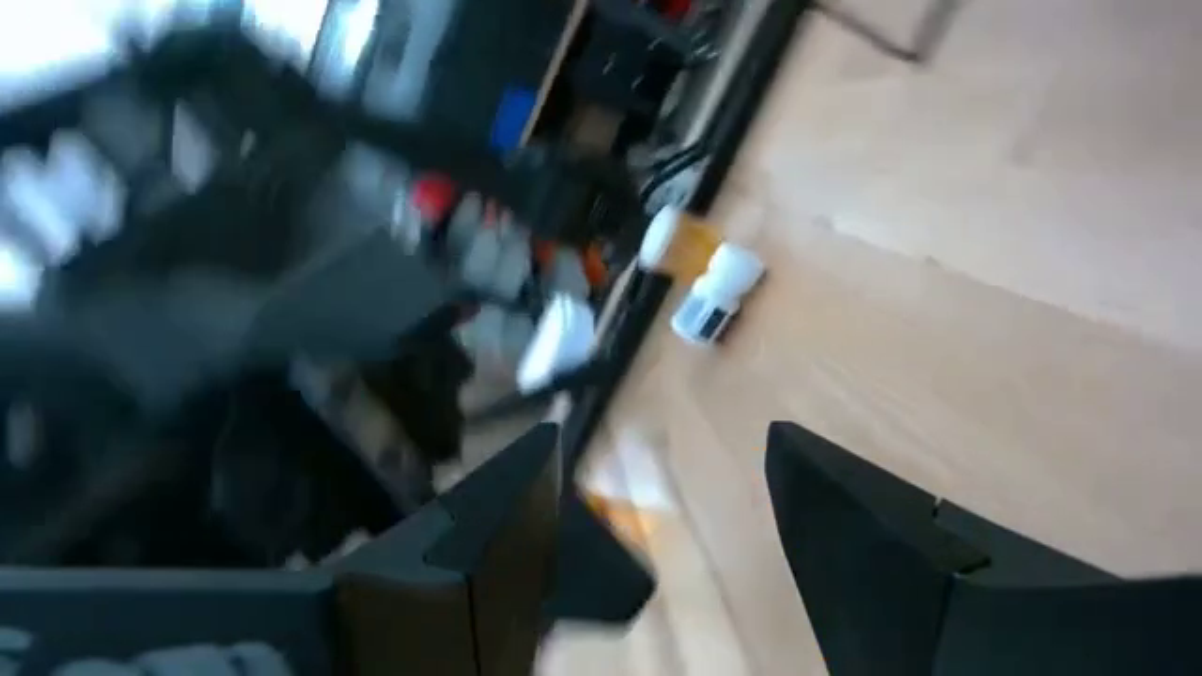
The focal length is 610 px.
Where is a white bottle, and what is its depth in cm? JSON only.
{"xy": [710, 303], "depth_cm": 40.7}
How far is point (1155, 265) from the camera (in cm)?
17.6
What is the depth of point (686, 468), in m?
0.410
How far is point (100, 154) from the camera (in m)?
0.119
